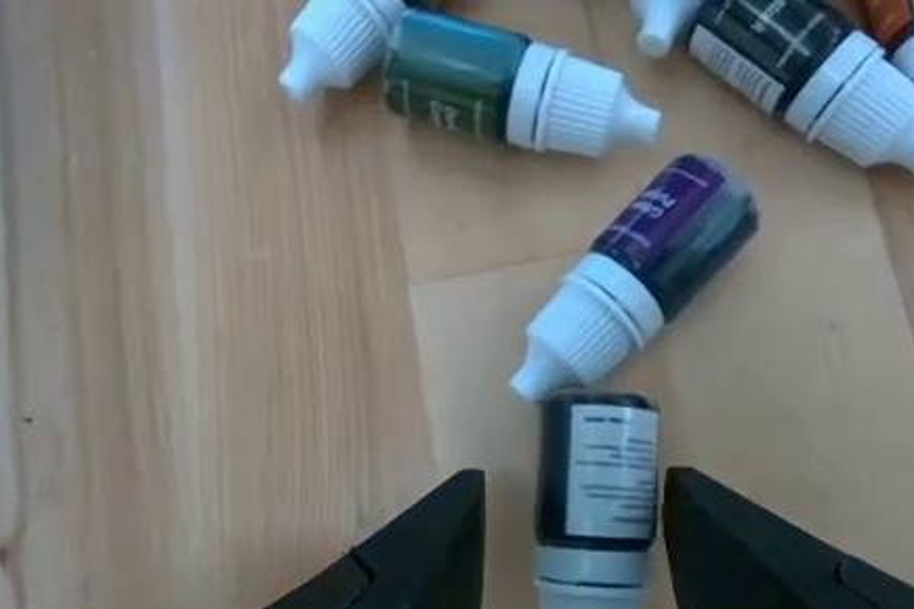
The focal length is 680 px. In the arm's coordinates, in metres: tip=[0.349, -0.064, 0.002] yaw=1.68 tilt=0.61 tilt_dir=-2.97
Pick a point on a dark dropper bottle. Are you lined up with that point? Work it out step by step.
Dark dropper bottle: pixel (595, 505)
Where the gripper would land if lowered straight down: (580, 502)
Error right in the picture ≈ 0.003 m
Error up in the picture ≈ -0.001 m
Picture right, in the arm's axes = (cos(yaw), sin(yaw)) = (cos(1.68), sin(1.68)) = (-0.109, 0.994)
Picture up, in the arm's axes = (-sin(yaw), cos(yaw)) = (-0.994, -0.109)
Move = error right × picture right + error up × picture up = 0.003 × (-0.109, 0.994) + (-0.001) × (-0.994, -0.109) = (0.001, 0.003) m
Target = tip + move = (0.349, -0.064) + (0.001, 0.003) = (0.350, -0.061) m
Distance to move = √(0.001² + 0.003²) = 0.003 m
Lined up (within 0.02 m)? 0.003 < 0.02, so yes
